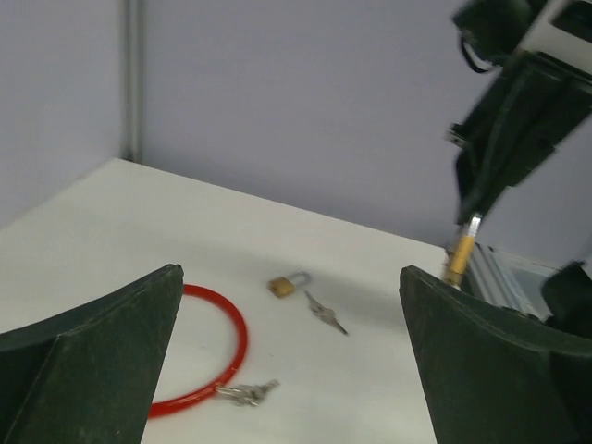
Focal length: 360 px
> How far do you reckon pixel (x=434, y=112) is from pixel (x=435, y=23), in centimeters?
14.7 centimeters
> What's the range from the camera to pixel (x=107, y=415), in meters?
0.092 meters
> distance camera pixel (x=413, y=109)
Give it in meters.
0.666 meters
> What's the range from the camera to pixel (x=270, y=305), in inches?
19.3 inches
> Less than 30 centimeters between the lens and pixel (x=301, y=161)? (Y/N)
N
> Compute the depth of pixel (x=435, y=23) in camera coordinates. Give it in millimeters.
590 millimeters
